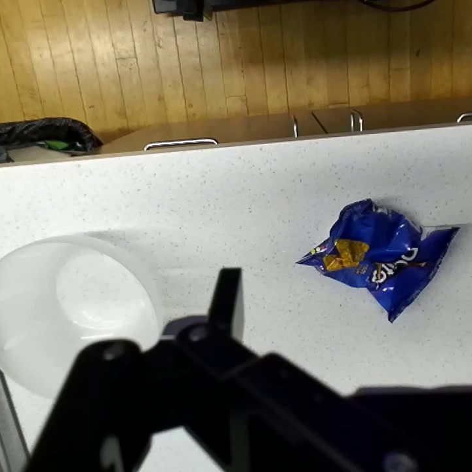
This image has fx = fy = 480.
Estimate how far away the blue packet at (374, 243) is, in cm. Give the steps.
True size: about 12.6 cm
Opposite edges: (337, 220), (430, 279)
Size in pixels = sqrt((430 - 337)^2 + (279 - 220)^2) = 110 px
Distance from the camera = focal length * true size / size in pixels = 480 * 12.6 / 110 = 55.0 cm
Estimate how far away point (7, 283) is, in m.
0.536
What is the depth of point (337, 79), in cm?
136.2
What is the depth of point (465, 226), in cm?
57.7
